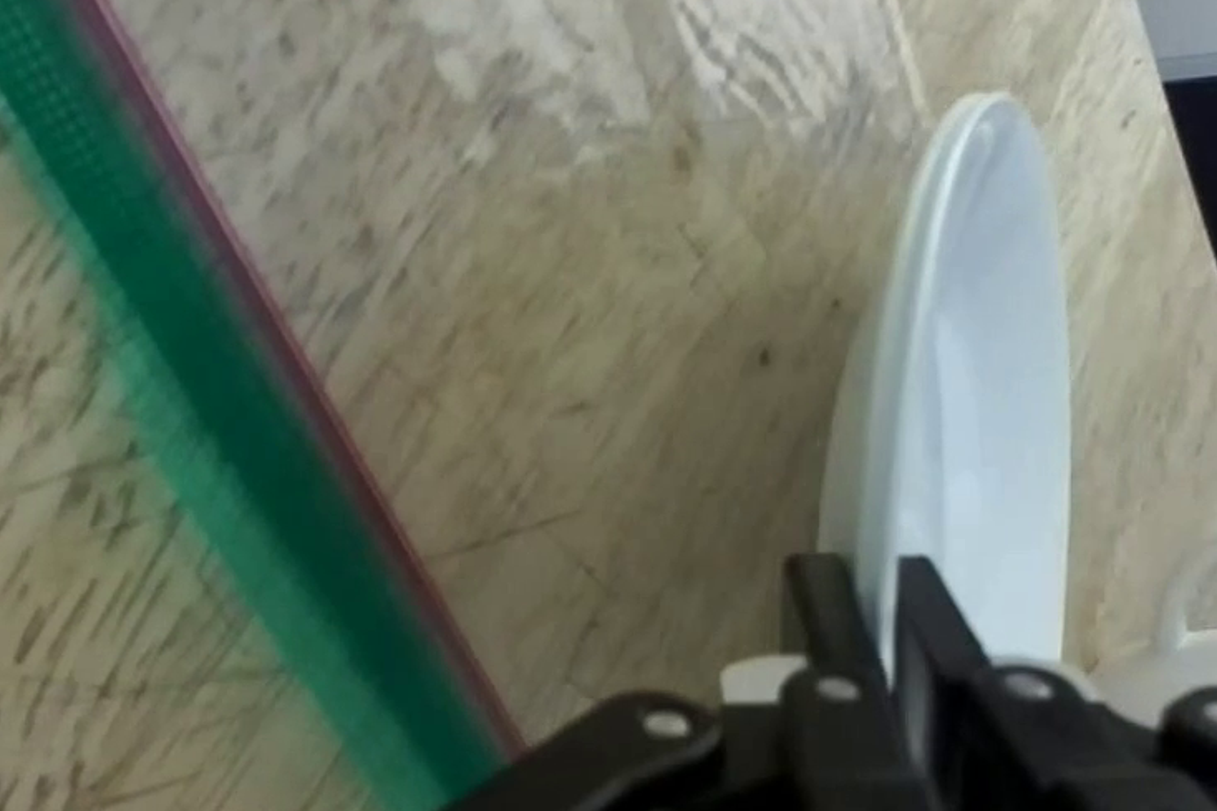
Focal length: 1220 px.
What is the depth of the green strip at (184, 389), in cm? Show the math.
Physical size: about 1.8 cm
Opposite edges: (134, 418), (256, 348)
Apparent size = sqrt((256 - 134)^2 + (418 - 348)^2) = 141 px
Depth = focal length * physical size / apparent size = 1220 * 1.8 / 141 = 15.6 cm
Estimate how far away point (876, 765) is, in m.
0.108
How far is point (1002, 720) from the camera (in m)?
0.122
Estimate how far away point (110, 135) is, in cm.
14.0
